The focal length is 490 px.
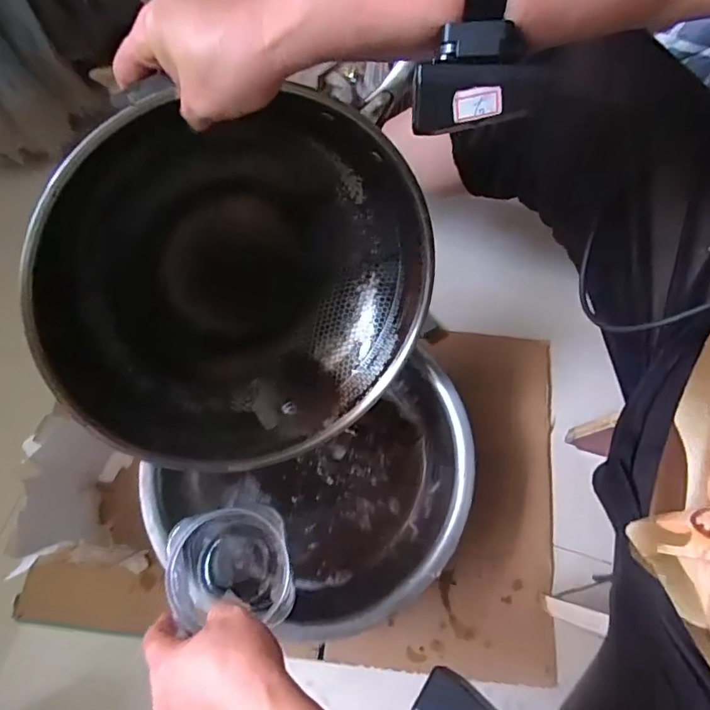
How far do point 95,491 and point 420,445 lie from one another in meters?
0.417

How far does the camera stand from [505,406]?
678 mm

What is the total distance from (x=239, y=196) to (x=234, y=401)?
0.667ft

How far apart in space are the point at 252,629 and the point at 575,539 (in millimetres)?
483

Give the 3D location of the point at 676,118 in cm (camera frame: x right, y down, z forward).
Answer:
(24.4, -18.0, 37.1)

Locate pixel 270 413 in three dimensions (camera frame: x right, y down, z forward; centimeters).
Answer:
(-8.9, 6.1, 51.6)

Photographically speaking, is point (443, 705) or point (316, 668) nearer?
point (443, 705)

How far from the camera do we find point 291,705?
10.70 inches

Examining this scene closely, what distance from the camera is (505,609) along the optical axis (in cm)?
60.8

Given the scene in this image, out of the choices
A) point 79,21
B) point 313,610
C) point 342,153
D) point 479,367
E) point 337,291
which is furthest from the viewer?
point 79,21

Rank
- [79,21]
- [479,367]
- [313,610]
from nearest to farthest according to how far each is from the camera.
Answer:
[313,610], [479,367], [79,21]

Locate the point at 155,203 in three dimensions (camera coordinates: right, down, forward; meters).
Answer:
(-0.174, -0.132, 0.427)

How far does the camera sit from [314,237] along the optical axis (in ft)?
1.587

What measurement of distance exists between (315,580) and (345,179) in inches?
17.98

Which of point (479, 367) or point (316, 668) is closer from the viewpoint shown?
point (316, 668)

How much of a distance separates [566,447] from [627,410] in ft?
1.149

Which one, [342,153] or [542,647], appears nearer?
[342,153]

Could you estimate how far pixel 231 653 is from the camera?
0.302 meters

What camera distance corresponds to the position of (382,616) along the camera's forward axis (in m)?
0.513

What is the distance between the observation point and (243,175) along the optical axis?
1.413 ft

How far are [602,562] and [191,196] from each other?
0.644 metres

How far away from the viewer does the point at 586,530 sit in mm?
644

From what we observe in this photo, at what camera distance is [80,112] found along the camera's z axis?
0.769 meters
